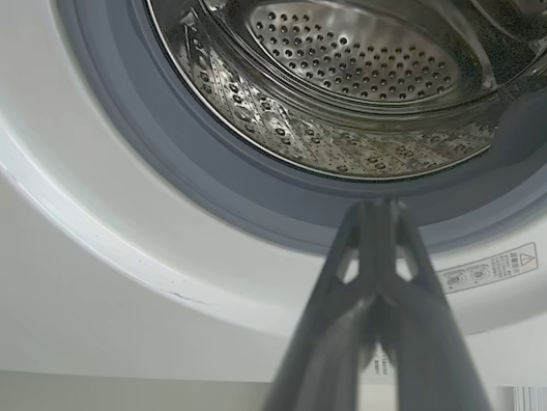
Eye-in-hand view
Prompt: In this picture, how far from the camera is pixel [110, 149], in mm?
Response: 373 millimeters.

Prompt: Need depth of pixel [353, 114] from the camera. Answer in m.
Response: 0.730 meters.

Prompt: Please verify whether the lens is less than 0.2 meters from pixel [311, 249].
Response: No.

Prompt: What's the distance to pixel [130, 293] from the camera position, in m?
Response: 0.426 meters.

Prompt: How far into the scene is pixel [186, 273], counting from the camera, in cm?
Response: 42.3 centimeters.

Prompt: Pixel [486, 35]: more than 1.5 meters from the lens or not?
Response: No.

